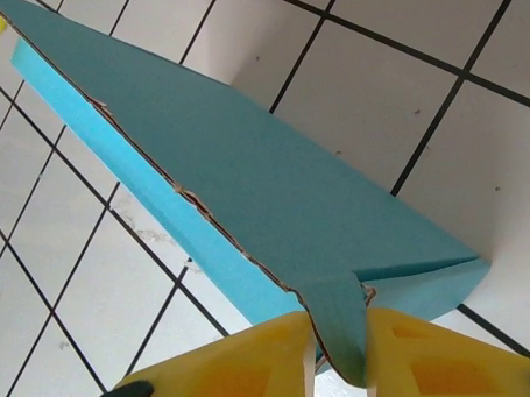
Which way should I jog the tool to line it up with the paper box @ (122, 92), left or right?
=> Left.
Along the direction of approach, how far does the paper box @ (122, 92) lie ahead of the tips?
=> Approximately 80 millimetres.
